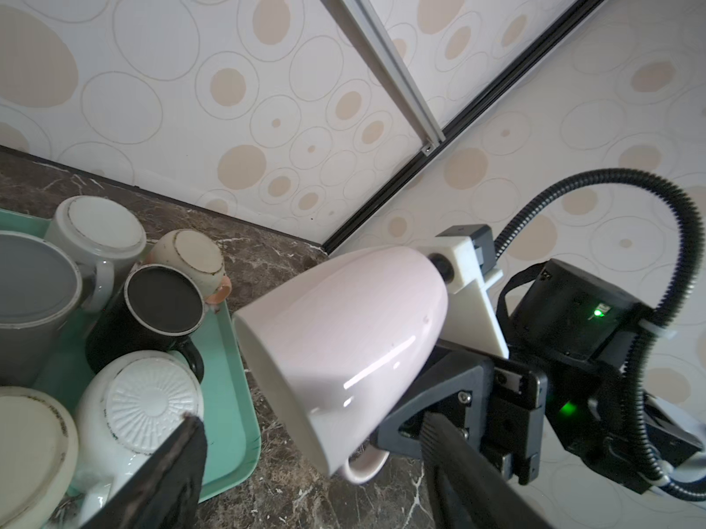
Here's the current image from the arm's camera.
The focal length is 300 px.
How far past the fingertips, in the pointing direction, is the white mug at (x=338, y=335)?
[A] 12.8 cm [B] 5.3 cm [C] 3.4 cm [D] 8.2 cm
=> C
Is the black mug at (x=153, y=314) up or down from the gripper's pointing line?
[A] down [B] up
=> A
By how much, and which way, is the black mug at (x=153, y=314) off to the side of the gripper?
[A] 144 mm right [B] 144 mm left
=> B
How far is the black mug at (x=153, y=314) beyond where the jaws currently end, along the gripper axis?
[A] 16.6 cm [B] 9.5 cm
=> A
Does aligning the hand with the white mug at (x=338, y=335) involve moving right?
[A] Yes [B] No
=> A
